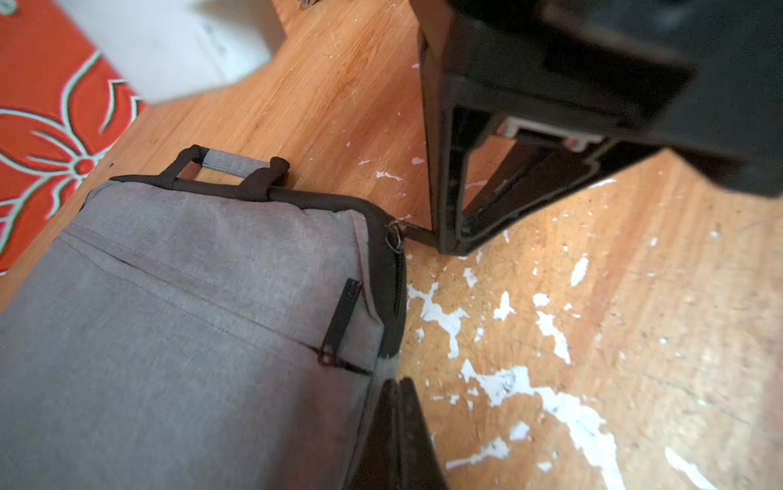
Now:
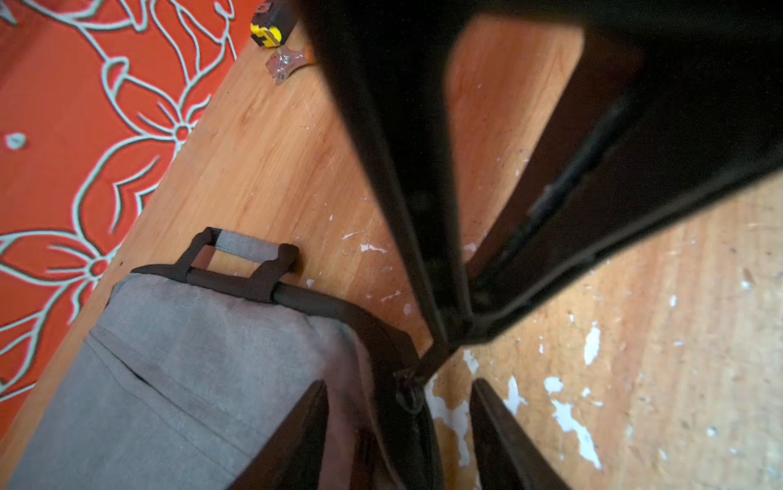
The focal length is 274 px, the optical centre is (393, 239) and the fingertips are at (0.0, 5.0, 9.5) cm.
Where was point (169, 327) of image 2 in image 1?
[155, 223]
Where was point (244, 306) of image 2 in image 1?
[239, 202]
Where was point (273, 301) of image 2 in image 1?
[268, 198]
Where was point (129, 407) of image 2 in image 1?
[113, 286]
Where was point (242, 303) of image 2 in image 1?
[236, 201]
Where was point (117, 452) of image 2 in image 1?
[101, 320]
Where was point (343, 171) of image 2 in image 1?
[365, 102]
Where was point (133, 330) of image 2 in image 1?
[116, 226]
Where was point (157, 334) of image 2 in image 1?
[142, 229]
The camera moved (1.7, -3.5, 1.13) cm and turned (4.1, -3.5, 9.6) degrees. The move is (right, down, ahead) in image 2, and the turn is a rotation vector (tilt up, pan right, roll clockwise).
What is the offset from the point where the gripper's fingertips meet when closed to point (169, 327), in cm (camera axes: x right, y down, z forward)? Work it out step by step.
Match in image 1: (155, 223)
Lens distortion: small, but non-square pixels can throw off triangulation
Depth ≈ 21.9 cm
Right of the camera ≈ -18.0 cm
Down from the camera ≈ 6.6 cm
Offset = (right, down, depth) − fingertips = (-18.0, 6.6, 21.9) − (0.0, 5.0, 9.5) = (-18.0, 1.6, 12.4) cm
If I closed now, would that point be between the fingertips? no
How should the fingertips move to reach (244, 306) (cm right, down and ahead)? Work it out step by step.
Match in image 1: (239, 202)
Lens distortion: small, but non-square pixels can throw off triangulation
Depth ≈ 20.4 cm
Right of the camera ≈ -11.1 cm
Down from the camera ≈ 4.7 cm
Offset = (right, down, depth) − fingertips = (-11.1, 4.7, 20.4) − (0.0, 5.0, 9.5) = (-11.1, -0.3, 10.9) cm
If I closed now, would that point be between the fingertips? no
